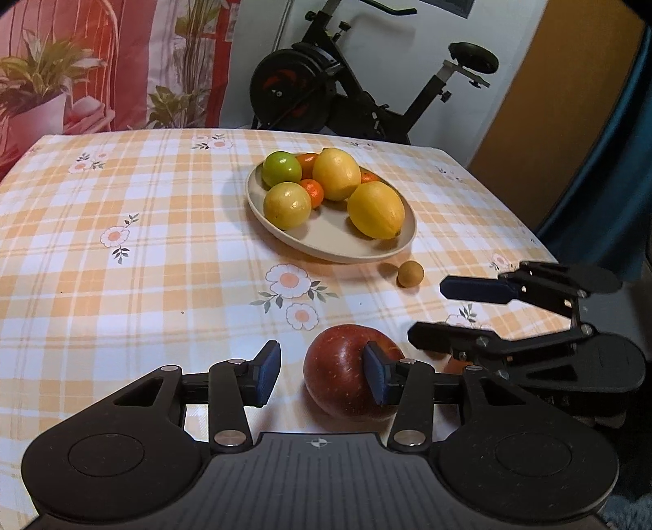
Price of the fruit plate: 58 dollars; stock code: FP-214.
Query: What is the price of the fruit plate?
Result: 58 dollars
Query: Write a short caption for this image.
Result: Robot grippers reach across a fruit table.
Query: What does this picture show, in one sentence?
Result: Black robot grippers are working at a table with a checked floral cloth, near a red fruit and a plate of mixed fruit.
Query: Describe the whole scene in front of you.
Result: A plate of green, yellow and orange fruit sits on a table covered with a checked, floral cloth, with a small brown round item beside it. Black gripper jaws are close to a dark red fruit in the foreground, and another black gripper reaches in from the right. Behind the table are an exercise bike, a patterned curtain and a blue curtain.
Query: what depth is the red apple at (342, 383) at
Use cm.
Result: 14.4cm, roughly.
